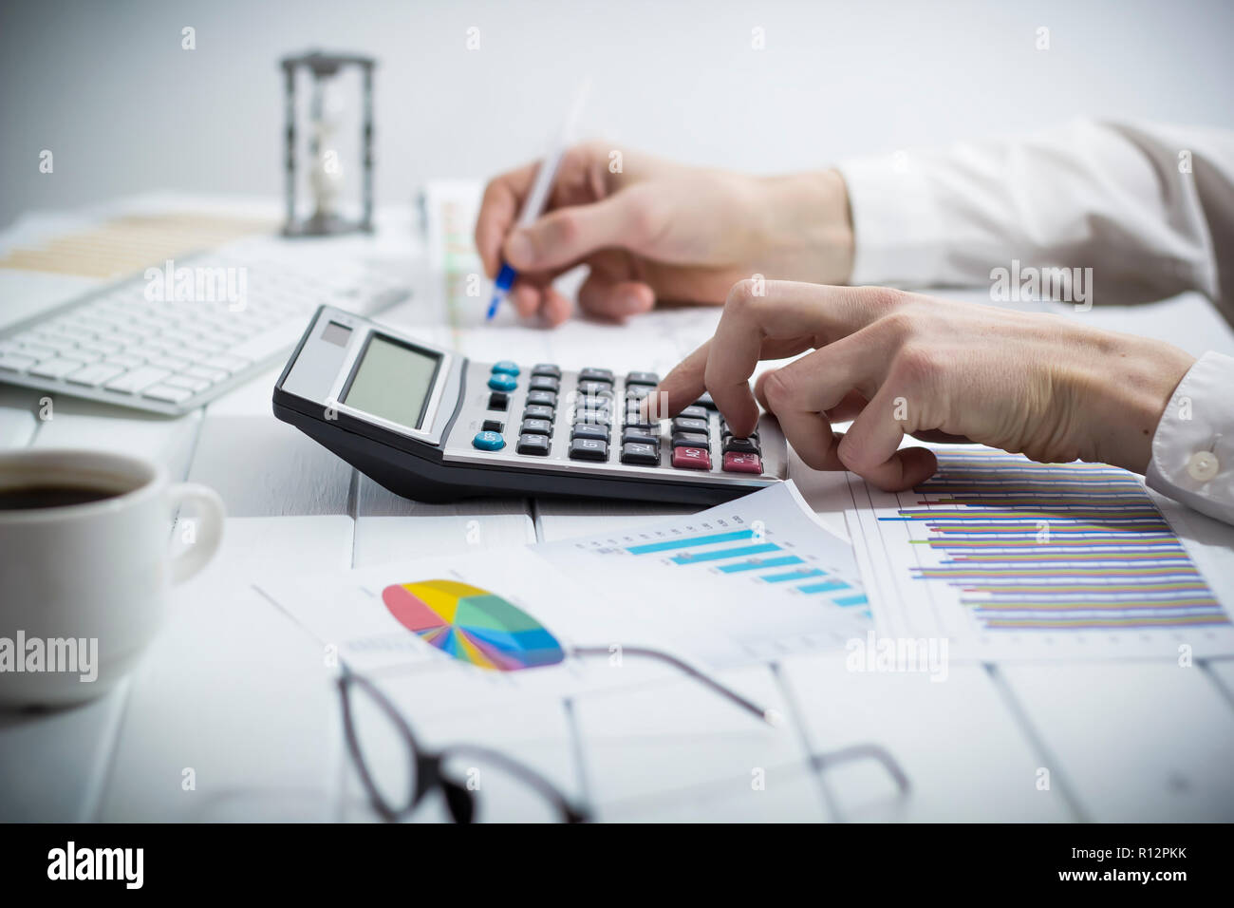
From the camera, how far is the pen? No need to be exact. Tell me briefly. Roughly 75 cm from the viewpoint.
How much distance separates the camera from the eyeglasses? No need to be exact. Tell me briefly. About 39 cm from the camera.
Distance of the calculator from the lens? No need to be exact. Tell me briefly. Roughly 53 cm from the viewpoint.
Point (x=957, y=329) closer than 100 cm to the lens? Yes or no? Yes.
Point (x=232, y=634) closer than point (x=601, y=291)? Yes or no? Yes.
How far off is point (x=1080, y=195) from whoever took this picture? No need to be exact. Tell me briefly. 77 cm from the camera.
